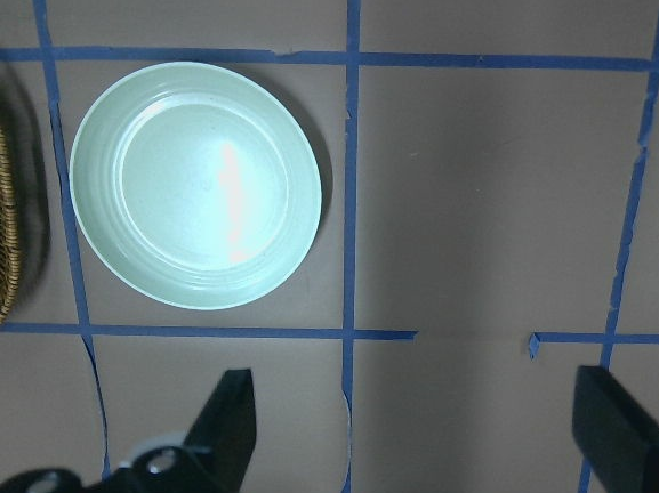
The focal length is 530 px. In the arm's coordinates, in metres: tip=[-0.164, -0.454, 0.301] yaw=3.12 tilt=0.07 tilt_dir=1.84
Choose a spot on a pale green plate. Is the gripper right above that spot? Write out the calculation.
Pale green plate: at (193, 184)
Going straight down, the gripper lands at: (388, 199)
Offset right in the picture ≈ -0.160 m
Offset up in the picture ≈ 0.017 m
Picture right, in the arm's axes = (cos(yaw), sin(yaw)) = (cos(3.12), sin(3.12)) = (-1.000, 0.022)
Picture up, in the arm's axes = (-sin(yaw), cos(yaw)) = (-0.022, -1.000)
Move = offset right × picture right + offset up × picture up = -0.160 × (-1.000, 0.022) + 0.017 × (-0.022, -1.000) = (0.160, -0.021) m
Goal = tip + move = (-0.164, -0.454) + (0.160, -0.021) = (-0.004, -0.475) m
Length of the move = √(0.160² + (-0.021)²) = 0.161 m
Lined up (within 0.02 m)? 0.161 ≥ 0.02, so no
